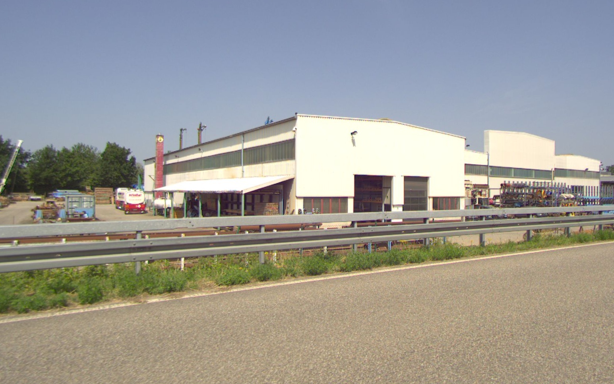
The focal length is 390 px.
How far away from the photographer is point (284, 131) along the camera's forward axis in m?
30.1

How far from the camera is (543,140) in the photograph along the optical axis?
67.6 meters

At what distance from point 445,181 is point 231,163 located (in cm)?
2125

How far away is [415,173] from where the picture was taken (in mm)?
36530

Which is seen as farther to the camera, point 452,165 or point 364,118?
point 452,165

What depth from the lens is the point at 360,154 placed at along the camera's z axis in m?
32.4

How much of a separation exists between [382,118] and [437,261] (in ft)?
91.3

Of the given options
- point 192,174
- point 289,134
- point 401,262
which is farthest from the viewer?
point 192,174

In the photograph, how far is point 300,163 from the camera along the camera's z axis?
29.1m

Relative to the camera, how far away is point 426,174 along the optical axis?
3709 centimetres

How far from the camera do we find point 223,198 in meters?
35.0

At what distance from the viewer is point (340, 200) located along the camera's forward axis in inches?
1241

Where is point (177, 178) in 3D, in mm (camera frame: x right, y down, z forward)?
(-16773, -1747, 50760)

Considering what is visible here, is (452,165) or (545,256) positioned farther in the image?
(452,165)

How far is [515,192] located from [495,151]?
355 inches

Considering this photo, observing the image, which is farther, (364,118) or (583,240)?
(364,118)

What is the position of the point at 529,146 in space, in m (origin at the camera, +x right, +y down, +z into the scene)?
(37.53, -7.43, 65.06)

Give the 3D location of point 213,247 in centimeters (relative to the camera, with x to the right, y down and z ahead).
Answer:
(-145, 83, 612)

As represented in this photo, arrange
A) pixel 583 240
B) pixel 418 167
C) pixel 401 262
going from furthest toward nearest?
pixel 418 167
pixel 583 240
pixel 401 262

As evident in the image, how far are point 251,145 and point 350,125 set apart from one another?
9.27 m

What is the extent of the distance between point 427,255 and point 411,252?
399 mm

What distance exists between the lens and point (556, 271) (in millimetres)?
6489

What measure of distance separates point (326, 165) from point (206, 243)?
24723 mm
